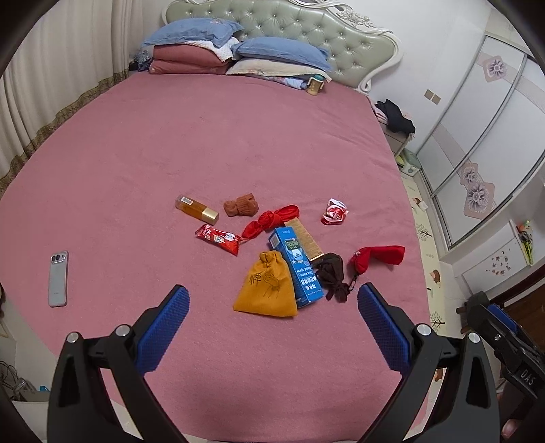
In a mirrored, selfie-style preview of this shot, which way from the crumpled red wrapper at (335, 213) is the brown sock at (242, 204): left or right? Right.
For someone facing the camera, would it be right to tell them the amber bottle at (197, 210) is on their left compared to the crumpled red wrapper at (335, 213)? No.
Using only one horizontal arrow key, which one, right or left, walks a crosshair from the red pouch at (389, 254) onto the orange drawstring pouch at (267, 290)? Left.
